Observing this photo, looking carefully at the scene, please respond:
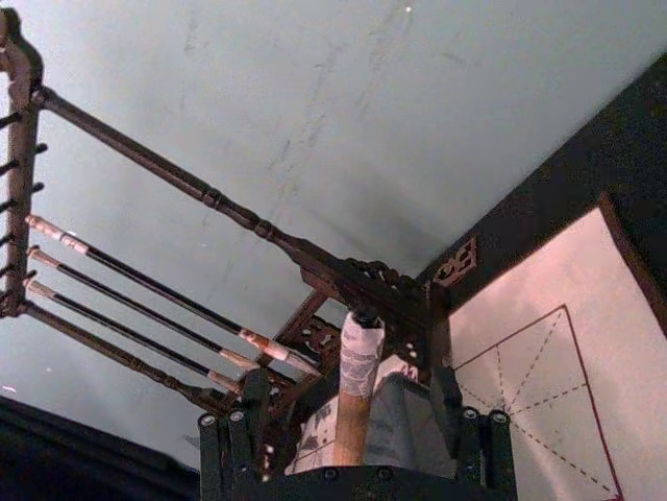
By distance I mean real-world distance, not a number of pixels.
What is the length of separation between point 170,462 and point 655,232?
1.033 metres

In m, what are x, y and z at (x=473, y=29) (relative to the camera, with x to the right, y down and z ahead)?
(0.097, -0.151, 0.278)

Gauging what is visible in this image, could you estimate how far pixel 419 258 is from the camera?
415 mm

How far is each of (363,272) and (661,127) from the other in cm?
19.9

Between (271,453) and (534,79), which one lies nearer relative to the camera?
(534,79)

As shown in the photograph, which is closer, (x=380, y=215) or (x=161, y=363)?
(x=380, y=215)

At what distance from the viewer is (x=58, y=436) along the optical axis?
877 millimetres

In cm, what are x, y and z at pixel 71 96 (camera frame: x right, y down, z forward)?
(-23.9, -14.2, 37.4)

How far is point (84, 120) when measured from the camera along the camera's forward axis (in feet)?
0.843

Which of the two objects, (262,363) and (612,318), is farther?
(262,363)

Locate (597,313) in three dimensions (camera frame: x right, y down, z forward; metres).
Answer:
(0.133, 0.031, 0.203)

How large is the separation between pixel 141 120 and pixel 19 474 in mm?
861

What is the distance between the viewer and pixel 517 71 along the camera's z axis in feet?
0.946

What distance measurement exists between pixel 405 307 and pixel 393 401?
0.101 metres

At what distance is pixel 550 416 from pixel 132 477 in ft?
3.187

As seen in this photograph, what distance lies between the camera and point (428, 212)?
1.242ft

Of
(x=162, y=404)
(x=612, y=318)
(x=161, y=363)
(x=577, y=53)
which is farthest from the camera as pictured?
(x=162, y=404)

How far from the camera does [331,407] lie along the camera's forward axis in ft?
1.426

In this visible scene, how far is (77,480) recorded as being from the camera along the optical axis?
2.808 ft

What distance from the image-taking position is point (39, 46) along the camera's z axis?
0.349 meters

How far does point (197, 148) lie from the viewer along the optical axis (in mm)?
385

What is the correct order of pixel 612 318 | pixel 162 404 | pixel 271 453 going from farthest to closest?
1. pixel 162 404
2. pixel 271 453
3. pixel 612 318

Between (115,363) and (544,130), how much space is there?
726 millimetres
